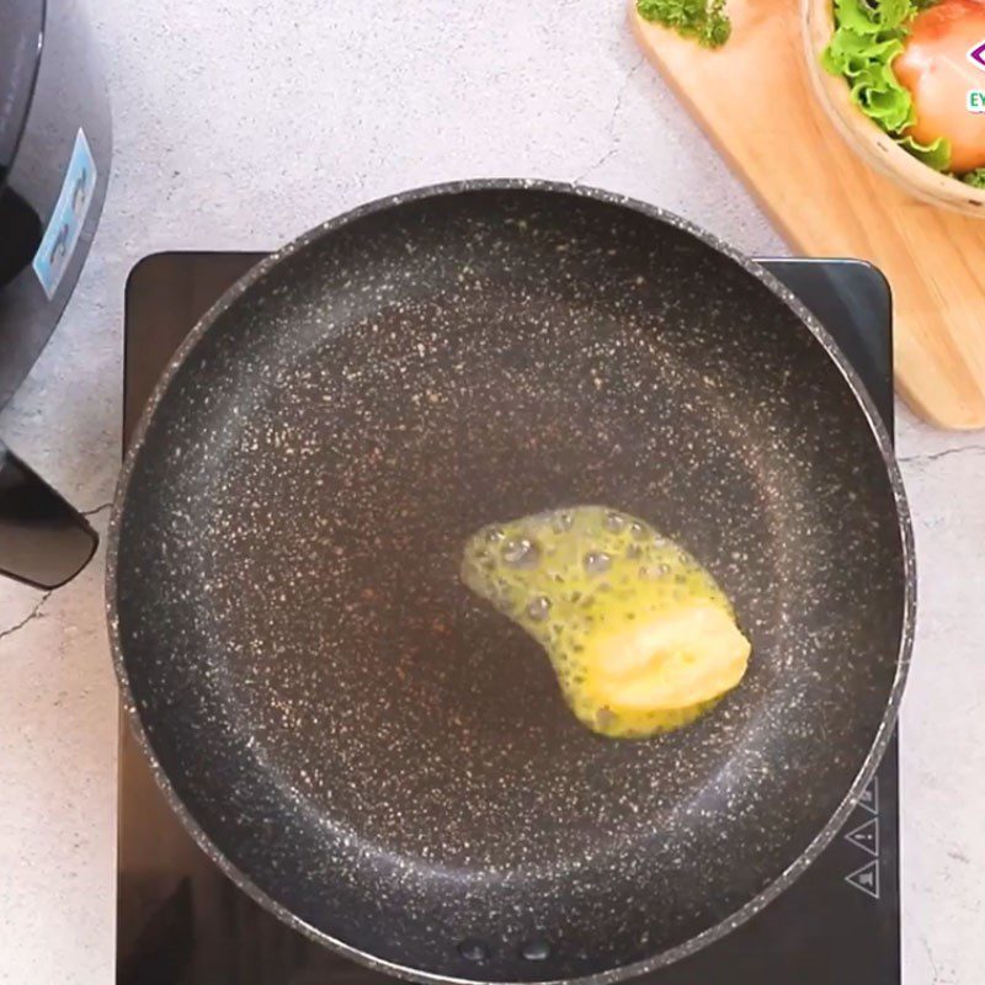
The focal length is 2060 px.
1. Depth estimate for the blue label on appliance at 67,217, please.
68.9 centimeters.
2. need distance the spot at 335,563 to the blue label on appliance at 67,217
They're about 15.8 centimeters apart.
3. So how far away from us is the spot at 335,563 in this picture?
About 75.3 centimeters from the camera.
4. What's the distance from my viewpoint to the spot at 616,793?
I'd estimate 75.9 centimeters.
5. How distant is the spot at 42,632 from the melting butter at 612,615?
Close to 21.5 centimeters.
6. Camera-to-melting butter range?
75.8 centimeters from the camera.
